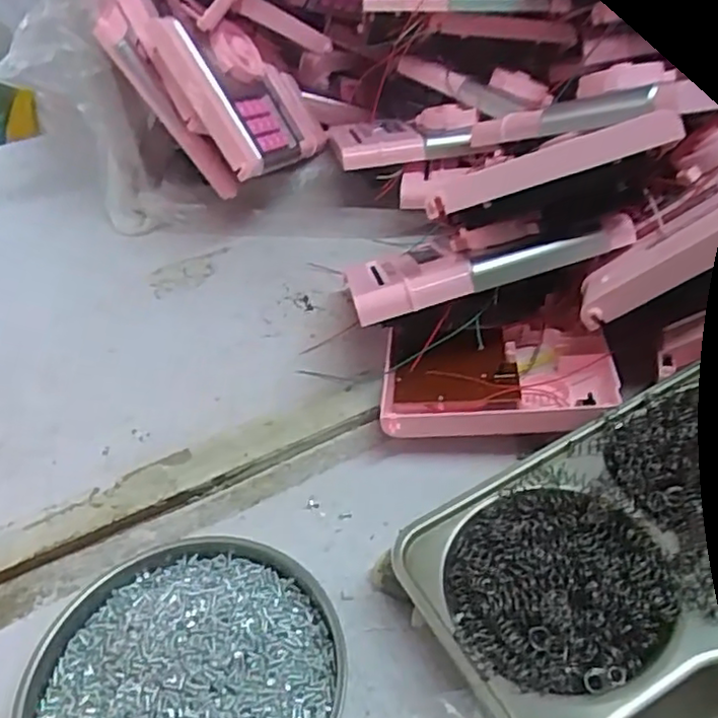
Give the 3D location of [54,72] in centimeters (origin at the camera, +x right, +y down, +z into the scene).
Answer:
(-24.8, -23.3, 56.8)

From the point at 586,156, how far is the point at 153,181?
1.385ft

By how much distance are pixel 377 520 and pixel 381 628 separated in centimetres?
6.1

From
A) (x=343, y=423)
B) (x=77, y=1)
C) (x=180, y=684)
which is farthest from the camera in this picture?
(x=77, y=1)

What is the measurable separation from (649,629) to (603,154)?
8.69 inches

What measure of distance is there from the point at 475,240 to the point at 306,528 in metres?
0.191

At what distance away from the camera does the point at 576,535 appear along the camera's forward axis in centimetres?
32.0

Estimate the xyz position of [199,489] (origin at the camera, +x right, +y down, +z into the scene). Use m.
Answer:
(-0.091, 0.074, 0.397)

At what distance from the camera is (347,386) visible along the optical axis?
0.448m

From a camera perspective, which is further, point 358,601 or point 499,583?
point 358,601

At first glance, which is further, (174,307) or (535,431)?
(174,307)

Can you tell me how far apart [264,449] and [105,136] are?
35.2 centimetres

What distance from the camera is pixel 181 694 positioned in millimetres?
288

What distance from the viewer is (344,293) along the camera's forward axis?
0.522 meters

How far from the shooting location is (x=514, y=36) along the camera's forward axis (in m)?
0.590

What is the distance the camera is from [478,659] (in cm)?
28.4

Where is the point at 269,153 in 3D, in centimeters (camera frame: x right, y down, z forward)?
(-7.1, -16.4, 55.5)

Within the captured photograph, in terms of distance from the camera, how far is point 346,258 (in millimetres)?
564

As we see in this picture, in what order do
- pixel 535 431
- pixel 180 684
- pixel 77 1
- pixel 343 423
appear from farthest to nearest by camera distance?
pixel 77 1 > pixel 343 423 > pixel 535 431 > pixel 180 684

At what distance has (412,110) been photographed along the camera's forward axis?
0.612m

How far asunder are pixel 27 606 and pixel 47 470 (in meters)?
0.086

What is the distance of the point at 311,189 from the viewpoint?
2.069 ft

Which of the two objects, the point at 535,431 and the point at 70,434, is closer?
the point at 535,431
